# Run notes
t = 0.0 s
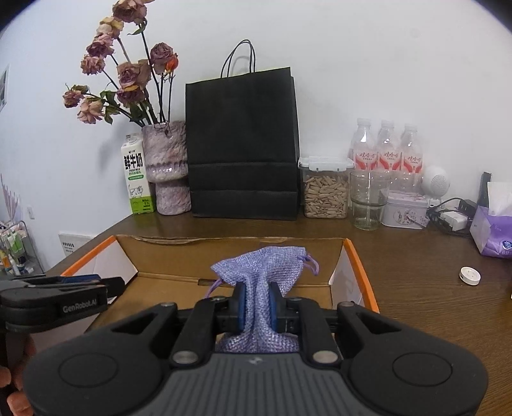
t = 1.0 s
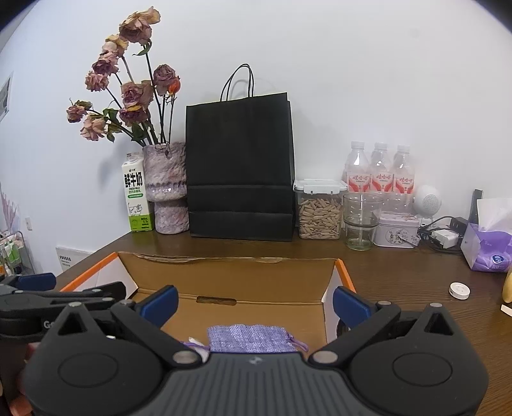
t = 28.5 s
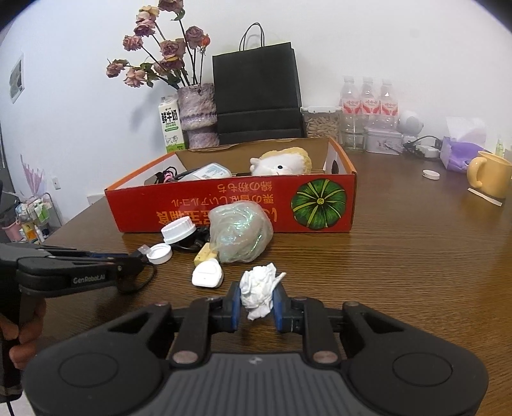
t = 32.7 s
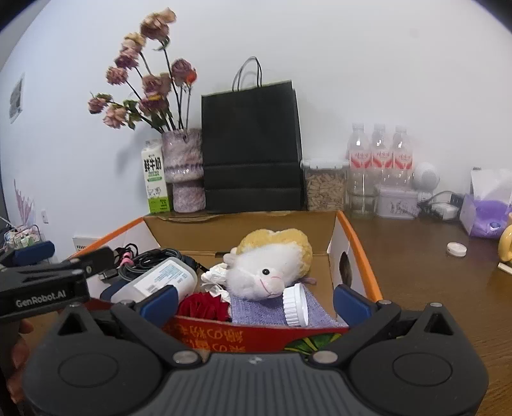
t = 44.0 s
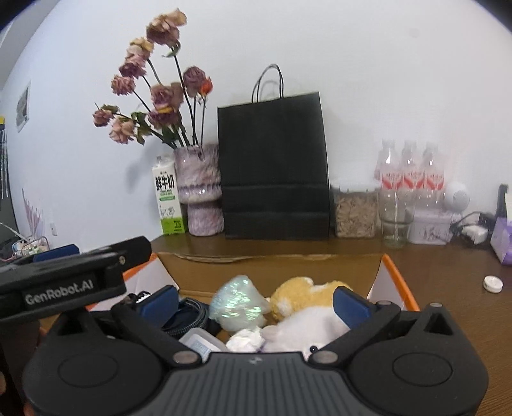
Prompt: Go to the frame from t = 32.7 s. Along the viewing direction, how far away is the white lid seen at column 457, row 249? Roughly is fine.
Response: 31 cm

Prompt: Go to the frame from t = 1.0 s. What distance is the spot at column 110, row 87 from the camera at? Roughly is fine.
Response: 63 cm

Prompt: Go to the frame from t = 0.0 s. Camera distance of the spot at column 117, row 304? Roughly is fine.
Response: 28 cm

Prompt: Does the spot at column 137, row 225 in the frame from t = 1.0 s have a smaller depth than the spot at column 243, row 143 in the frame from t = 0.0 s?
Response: No

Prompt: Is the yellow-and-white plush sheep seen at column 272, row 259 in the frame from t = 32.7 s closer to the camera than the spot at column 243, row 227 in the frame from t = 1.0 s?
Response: Yes

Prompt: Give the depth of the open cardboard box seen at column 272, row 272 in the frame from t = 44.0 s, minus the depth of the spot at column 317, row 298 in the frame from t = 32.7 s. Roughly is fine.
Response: 5 cm

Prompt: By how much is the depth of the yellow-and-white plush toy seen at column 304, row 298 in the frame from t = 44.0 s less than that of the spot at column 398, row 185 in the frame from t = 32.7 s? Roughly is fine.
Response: 31 cm

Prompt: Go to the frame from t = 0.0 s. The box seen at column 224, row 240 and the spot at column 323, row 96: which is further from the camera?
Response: The spot at column 323, row 96

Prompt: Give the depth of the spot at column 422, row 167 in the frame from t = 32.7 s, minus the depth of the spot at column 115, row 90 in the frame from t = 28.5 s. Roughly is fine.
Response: -30 cm

